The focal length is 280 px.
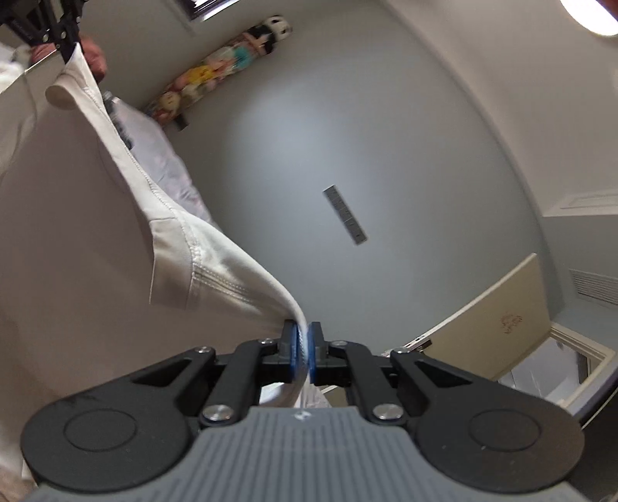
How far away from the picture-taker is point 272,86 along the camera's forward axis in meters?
1.886

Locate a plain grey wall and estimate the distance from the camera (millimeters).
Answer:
(386, 155), 1864 millimeters

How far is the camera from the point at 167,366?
0.239 ft

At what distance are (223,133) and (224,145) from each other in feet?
0.341

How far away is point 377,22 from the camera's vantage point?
174.7cm

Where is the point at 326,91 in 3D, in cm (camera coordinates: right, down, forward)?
(17.2, -125.1, 186.1)

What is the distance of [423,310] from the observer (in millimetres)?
1883

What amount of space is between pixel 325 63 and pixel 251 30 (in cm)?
63.9

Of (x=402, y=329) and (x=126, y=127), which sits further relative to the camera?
(x=402, y=329)

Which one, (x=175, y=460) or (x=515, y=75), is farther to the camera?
(x=515, y=75)

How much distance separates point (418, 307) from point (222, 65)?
2265 mm

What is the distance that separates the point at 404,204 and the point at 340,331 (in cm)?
98.5

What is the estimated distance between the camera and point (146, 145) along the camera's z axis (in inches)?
39.67

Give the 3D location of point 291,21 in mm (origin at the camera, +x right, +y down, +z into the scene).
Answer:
(-100, -1985, 1771)

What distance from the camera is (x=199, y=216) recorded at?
3.806ft

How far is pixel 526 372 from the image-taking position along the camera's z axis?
2.467 m

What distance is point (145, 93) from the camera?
1699 mm

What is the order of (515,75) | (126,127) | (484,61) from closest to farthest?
1. (126,127)
2. (515,75)
3. (484,61)
